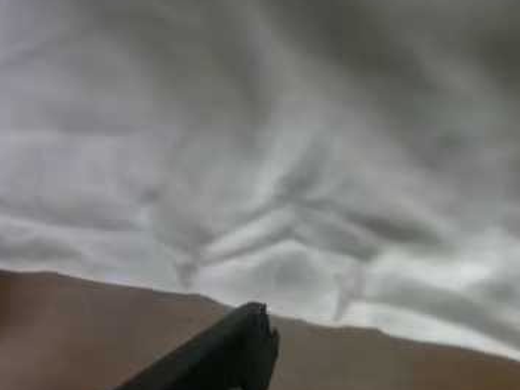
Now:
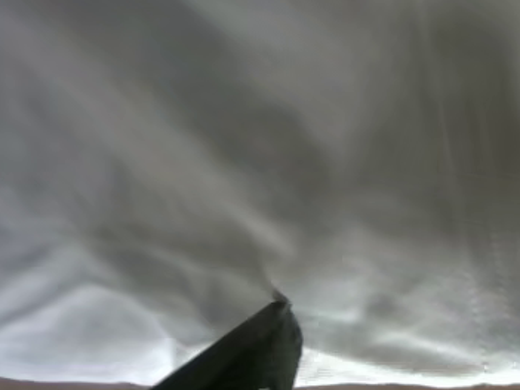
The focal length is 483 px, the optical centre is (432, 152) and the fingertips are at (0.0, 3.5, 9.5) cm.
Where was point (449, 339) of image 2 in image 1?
out of view
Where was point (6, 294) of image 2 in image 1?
[232, 237]
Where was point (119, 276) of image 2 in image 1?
[314, 236]
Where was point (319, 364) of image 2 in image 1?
[443, 330]
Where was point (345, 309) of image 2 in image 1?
[475, 289]
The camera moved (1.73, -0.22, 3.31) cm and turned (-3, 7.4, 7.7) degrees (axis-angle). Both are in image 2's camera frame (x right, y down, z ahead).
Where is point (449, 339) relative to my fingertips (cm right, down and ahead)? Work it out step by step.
Match in image 1: out of view, so can't triangulate
Depth by eye ≈ 9.9 cm
Right of the camera = (x - centre x) · depth / focal length = (449 - 432) · 9.9 / 483 = 0.3 cm
Down from the camera = (y - centre y) · depth / focal length = (339 - 152) · 9.9 / 483 = 3.8 cm
Offset = (right, down, depth) - fingertips = (0.3, 3.8, 9.9) - (0.0, 3.5, 9.5) = (0.3, 0.3, 0.4) cm
Between the fingers? yes
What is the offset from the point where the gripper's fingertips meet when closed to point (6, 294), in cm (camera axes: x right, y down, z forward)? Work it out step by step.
Match in image 1: (232, 237)
Lens distortion: small
Corrected for the turn = (232, 237) rotated by (3, -7.4, -7.7) degrees = (170, 247)
Parallax in x = 170 - 6 = 164 px
Pixels from centre = 170 - 432 = -262 px
Depth = (focal length · move right - pixels from centre · move ahead) / parallax = (483 · 1.73 - (-262) · 3.31) / 164 = (835.59 - (-867.22)) / 164 = 1702.81 / 164 = 10.4 cm
Right of the camera = (x - centre x) · depth / focal length = (6 - 432) · 10.4 / 483 = -9.2 cm
Down from the camera = (y - centre y) · depth / focal length = (294 - 152) · 10.4 / 483 = 3.1 cm
Offset = (right, down, depth) - fingertips = (-9.2, 3.1, 10.4) - (0.0, 3.5, 9.5) = (-9.2, -0.4, 0.9) cm
Between the fingers? no
